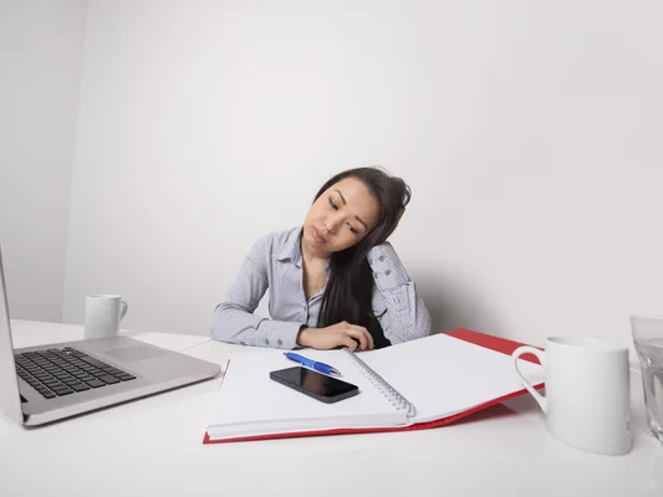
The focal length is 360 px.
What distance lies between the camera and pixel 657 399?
0.39m

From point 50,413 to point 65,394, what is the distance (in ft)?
0.17

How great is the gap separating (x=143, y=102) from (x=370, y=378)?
5.98 feet

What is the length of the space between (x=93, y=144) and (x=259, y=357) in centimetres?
177

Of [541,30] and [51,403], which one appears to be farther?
[541,30]

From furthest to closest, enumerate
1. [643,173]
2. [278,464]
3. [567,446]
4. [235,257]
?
[235,257] > [643,173] > [567,446] > [278,464]

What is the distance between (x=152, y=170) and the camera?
5.60 ft

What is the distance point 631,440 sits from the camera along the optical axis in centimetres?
37

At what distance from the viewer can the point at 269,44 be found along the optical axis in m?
1.50

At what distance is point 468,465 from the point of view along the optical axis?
1.06 feet

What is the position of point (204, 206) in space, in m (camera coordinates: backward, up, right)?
(-1.60, 0.19, -0.57)

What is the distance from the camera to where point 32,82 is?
155 centimetres

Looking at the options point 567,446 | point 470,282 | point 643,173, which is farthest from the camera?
point 470,282

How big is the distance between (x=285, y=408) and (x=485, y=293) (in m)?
0.86

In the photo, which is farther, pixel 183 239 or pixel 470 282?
pixel 183 239

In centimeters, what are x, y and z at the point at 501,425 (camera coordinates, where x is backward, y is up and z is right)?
(-41, -20, 19)

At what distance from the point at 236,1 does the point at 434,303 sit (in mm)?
1519

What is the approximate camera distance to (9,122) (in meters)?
1.45

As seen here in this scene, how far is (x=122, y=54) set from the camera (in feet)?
5.80

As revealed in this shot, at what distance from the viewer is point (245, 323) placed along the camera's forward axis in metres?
0.82

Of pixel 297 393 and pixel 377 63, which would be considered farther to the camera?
pixel 377 63

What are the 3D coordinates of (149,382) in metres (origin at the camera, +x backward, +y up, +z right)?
(-0.46, -0.17, -0.24)

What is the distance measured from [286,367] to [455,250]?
0.77m
